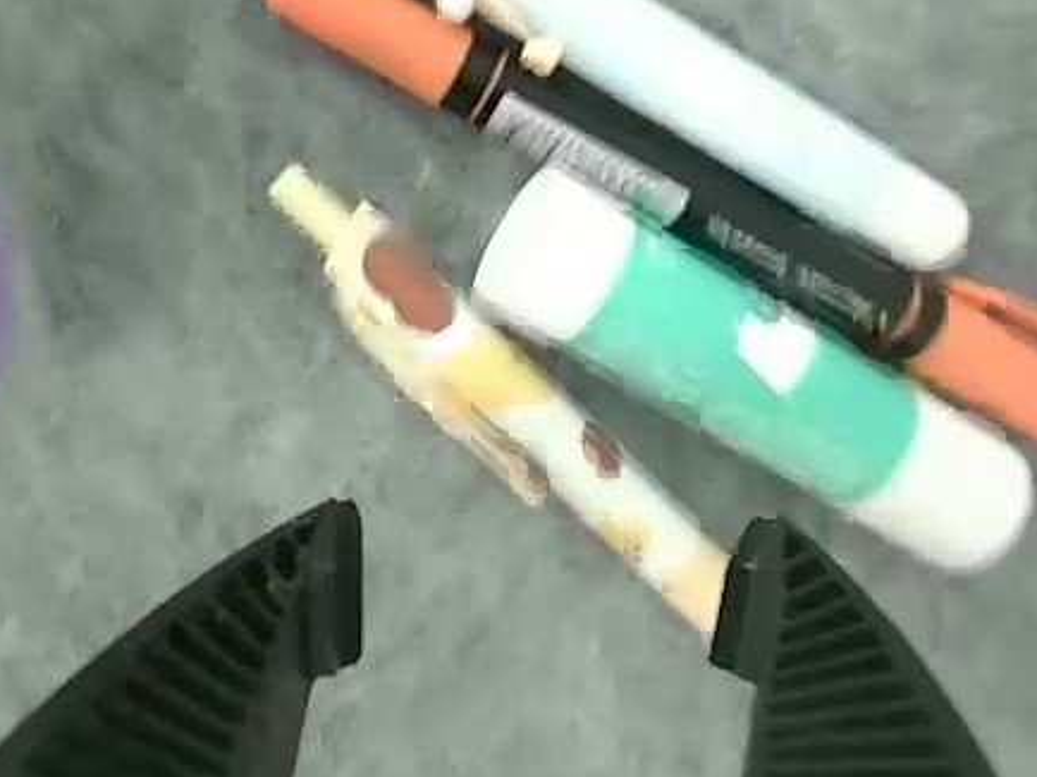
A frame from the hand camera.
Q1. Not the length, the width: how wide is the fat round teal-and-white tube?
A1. 0.8 in.

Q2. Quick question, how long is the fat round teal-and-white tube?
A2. 3.3 in.

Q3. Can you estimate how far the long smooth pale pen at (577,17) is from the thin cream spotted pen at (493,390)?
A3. 2.0 in.

